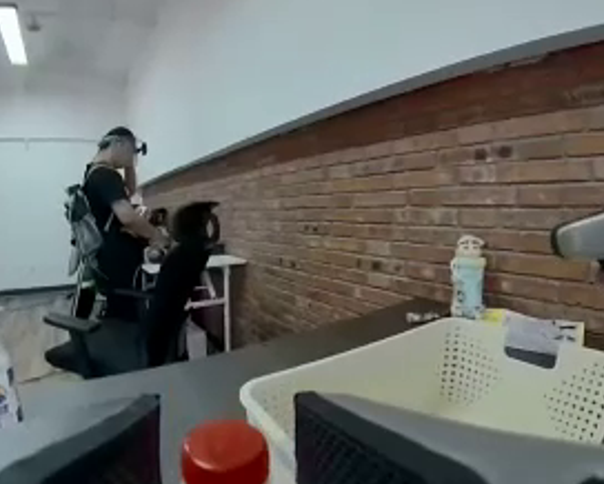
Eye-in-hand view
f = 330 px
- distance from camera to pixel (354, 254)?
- 53.2 in
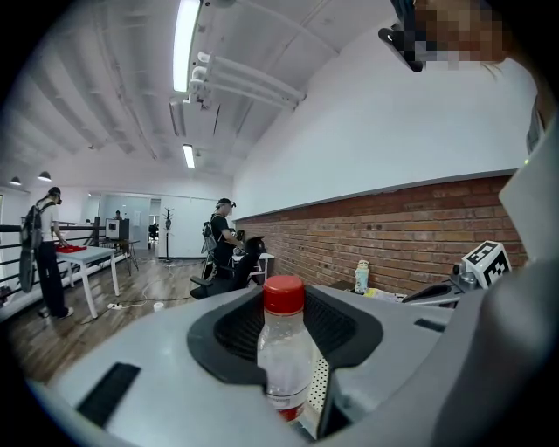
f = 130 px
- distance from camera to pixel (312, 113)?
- 46.6 in
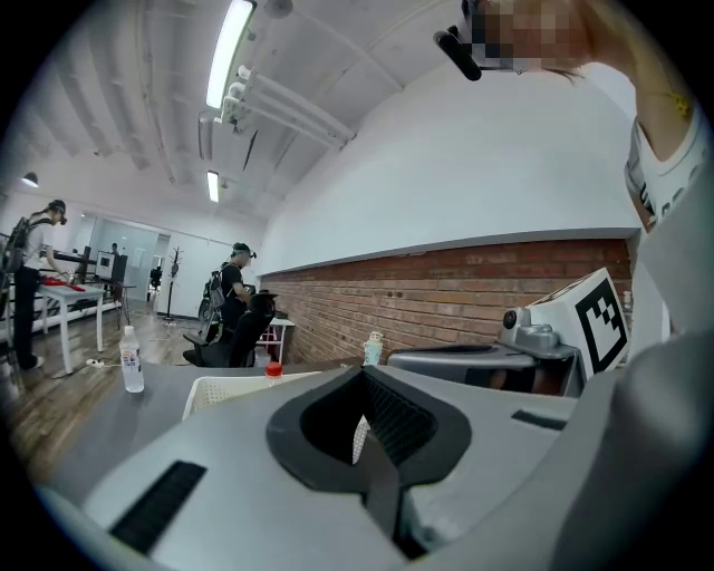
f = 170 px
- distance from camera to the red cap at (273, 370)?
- 11.3 in
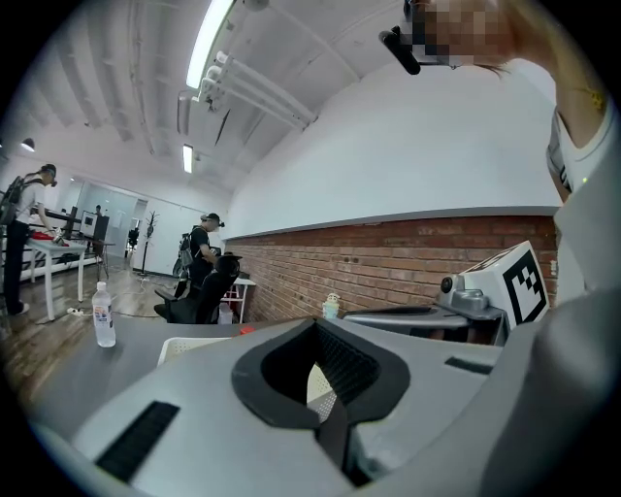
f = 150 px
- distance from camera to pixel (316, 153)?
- 49.5 in
